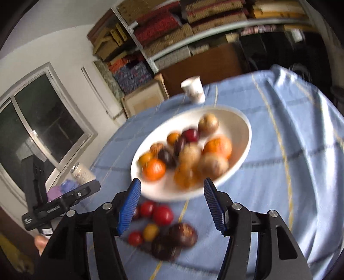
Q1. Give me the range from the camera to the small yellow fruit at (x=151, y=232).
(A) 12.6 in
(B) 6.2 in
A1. B

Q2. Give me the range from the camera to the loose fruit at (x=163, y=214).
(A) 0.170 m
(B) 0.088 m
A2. A

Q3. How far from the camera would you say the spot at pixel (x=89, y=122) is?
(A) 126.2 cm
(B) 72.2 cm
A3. A

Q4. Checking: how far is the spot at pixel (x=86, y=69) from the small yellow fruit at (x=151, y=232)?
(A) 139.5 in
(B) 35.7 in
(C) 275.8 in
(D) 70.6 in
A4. D

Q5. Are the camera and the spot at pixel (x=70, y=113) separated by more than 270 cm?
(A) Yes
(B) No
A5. B

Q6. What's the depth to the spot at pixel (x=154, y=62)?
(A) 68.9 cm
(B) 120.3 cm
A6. B

